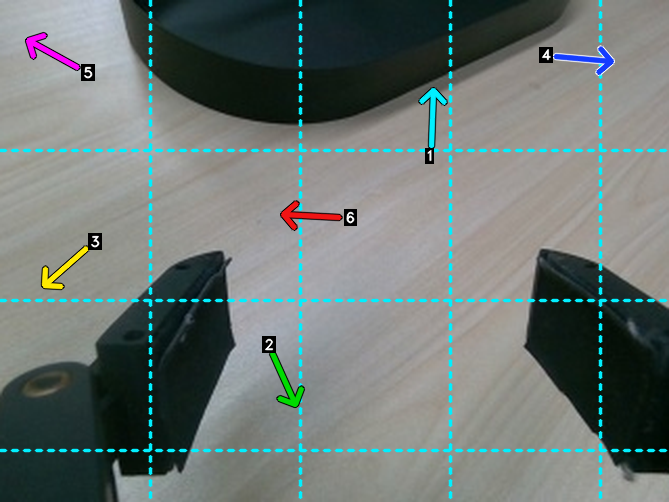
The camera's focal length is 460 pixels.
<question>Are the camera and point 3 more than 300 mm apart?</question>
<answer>no</answer>
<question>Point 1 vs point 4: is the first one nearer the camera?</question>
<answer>yes</answer>
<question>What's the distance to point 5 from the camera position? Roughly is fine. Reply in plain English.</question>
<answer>The camera is separated from point 5 by 200 mm.</answer>
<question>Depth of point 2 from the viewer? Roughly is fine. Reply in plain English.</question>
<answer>In this image, the depth of point 2 is roughly 142 mm.</answer>
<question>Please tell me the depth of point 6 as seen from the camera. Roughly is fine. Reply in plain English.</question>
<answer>The distance from the camera to point 6 is 177 mm.</answer>
